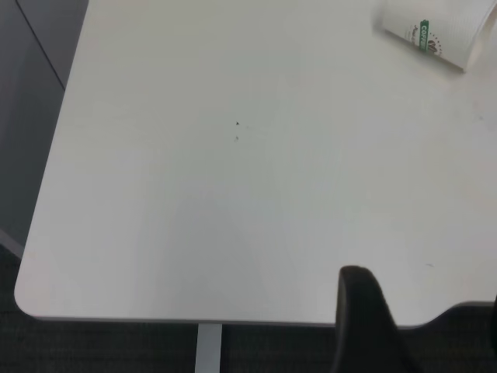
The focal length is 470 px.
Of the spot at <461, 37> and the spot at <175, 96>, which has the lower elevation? spot at <175, 96>
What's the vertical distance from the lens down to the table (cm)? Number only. 47.9
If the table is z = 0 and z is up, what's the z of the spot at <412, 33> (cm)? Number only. 4.0
